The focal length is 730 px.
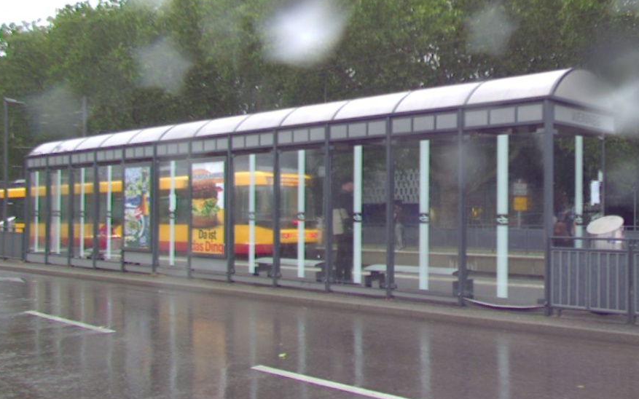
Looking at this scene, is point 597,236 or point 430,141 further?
point 430,141

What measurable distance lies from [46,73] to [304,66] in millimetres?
27523

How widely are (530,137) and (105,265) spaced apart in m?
10.7

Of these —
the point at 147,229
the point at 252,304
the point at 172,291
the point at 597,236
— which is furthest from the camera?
the point at 147,229

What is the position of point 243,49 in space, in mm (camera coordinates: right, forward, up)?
(-3798, 38883, 7559)

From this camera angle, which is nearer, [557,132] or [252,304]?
[557,132]

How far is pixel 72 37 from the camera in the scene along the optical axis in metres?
59.6

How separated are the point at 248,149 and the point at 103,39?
150 feet

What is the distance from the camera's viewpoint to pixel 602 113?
9475 millimetres

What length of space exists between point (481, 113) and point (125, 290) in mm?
8625

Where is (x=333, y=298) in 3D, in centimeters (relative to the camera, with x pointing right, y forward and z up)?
(25, 1143, -149)

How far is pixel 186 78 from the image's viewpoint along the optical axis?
55.6 meters

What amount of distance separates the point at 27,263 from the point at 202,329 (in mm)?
8669

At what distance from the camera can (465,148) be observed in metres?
9.68

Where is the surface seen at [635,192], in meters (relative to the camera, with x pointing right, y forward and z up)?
(18.55, 40.50, 0.38)

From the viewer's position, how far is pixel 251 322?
12942mm

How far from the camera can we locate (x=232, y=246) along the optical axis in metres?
13.9

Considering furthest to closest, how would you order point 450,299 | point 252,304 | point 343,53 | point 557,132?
point 343,53 > point 252,304 > point 557,132 > point 450,299

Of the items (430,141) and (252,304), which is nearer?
(430,141)

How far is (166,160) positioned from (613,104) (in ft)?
31.8

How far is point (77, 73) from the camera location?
56229mm

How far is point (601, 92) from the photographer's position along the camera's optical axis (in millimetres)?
9454

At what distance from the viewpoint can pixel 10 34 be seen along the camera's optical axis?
6021 cm
